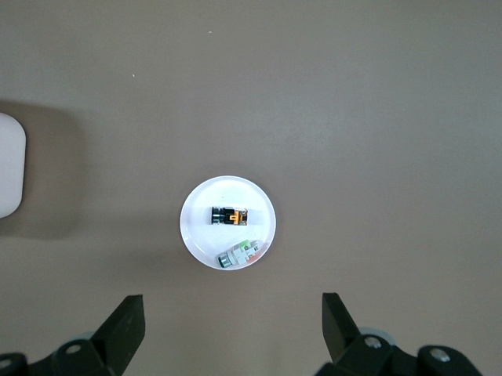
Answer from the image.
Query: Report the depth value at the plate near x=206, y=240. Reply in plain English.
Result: The camera sees the plate near x=206, y=240 at a depth of 600 mm.
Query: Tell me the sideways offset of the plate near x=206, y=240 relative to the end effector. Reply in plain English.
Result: To line the gripper up with the plate near x=206, y=240, it needs to move 76 mm to the left.
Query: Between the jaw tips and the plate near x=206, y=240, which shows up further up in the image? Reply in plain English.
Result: The plate near x=206, y=240 is further up in the image.
